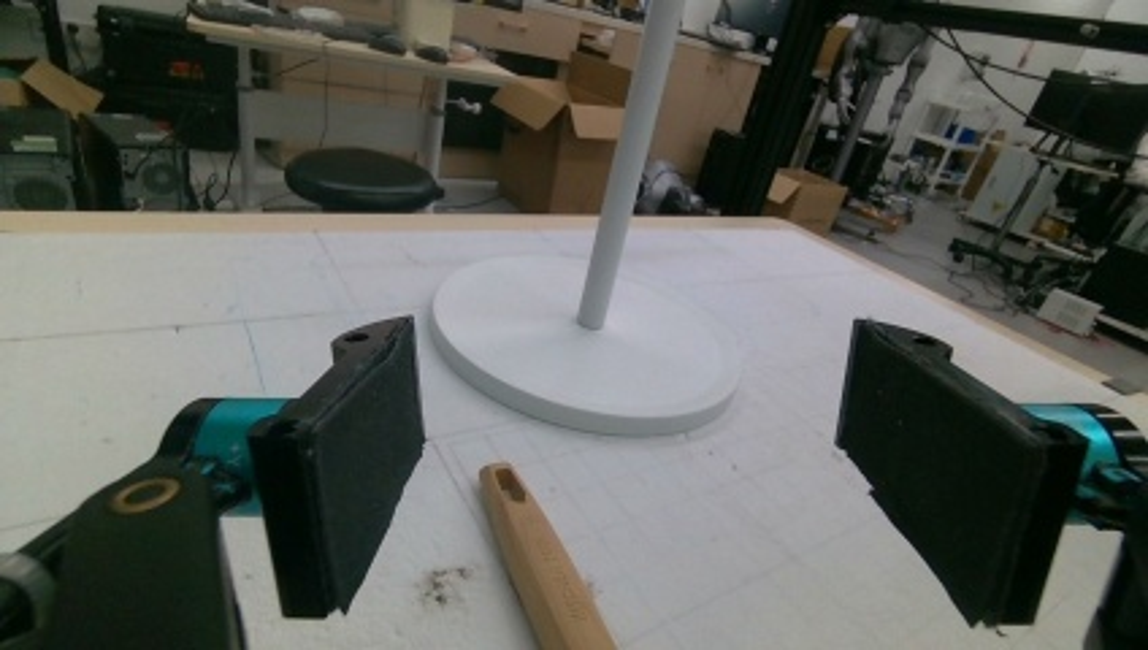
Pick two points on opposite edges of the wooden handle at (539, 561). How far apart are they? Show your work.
True span ≈ 2.2 cm
Endpoints: (512, 575), (565, 549)
Span in pixels = √((565 − 512)² + (575 − 549)²) = 59 px
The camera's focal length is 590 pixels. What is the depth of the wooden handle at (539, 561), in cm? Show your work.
Depth = focal length × true span ÷ span in pixels = 590 × 2.2 ÷ 59 = 22.0 cm
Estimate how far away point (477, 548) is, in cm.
23.6
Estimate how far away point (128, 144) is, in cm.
146.2
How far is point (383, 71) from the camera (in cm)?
223.1
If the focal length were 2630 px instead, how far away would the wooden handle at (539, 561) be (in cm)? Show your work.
Depth = focal length × true span ÷ span in pixels = 2630 × 2.2 ÷ 59 = 98.1 cm
